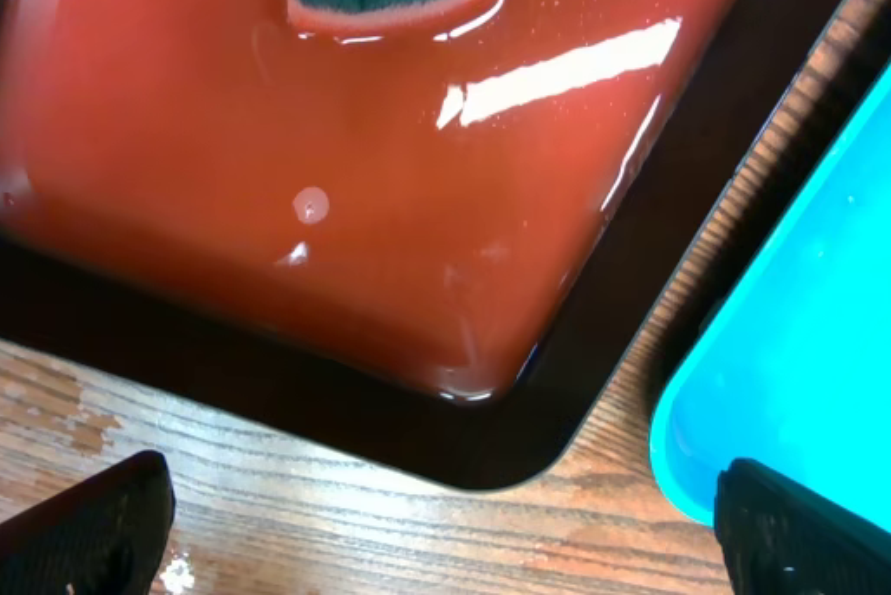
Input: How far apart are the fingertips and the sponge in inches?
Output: 4.2 inches
